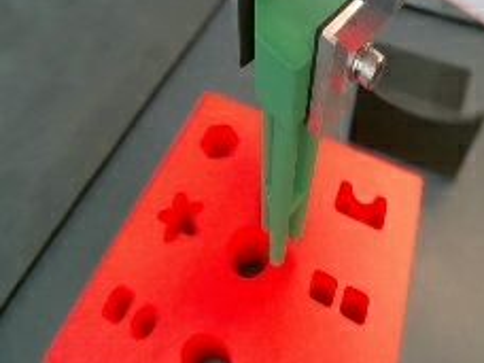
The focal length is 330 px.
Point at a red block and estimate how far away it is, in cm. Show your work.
Position in the image: (187, 281)
Edges: (118, 237), (397, 346)
Span in pixels = √((397 − 118)² + (346 − 237)²) = 300 px
True span ≈ 22.5 cm
Depth = focal length × true span / span in pixels = 330 × 22.5 / 300 = 24.8 cm
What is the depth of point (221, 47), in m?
0.481
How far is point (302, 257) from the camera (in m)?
0.264
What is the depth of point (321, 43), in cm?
11.5
